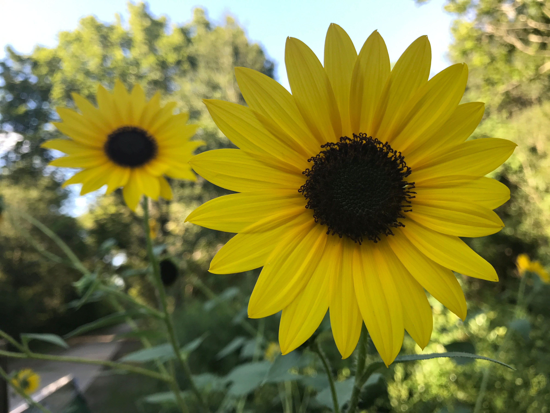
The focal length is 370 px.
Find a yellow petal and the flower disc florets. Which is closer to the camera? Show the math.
Yellow petal: at (378, 299), depth ≈ 10.3 cm
Flower disc florets: at (358, 188), depth ≈ 12.5 cm
Comparison: 10.3 < 12.5
Closer to the camera: yellow petal
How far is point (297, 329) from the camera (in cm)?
10.0
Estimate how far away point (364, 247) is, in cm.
11.7
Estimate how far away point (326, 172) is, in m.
0.120
